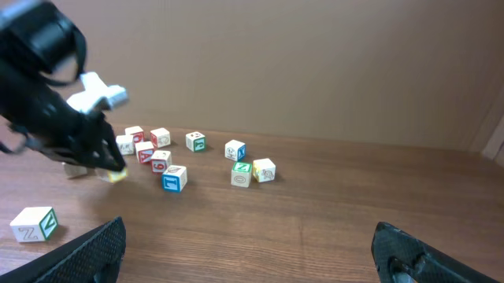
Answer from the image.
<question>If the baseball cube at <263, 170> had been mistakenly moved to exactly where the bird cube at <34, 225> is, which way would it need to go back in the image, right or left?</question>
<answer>right</answer>
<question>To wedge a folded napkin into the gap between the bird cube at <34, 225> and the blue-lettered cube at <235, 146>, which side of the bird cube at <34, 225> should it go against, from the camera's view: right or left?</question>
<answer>right</answer>
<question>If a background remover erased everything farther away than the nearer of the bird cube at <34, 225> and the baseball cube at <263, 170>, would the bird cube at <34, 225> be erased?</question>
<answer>no</answer>
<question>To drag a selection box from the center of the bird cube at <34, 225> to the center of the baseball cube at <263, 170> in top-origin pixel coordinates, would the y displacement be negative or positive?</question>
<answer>negative</answer>
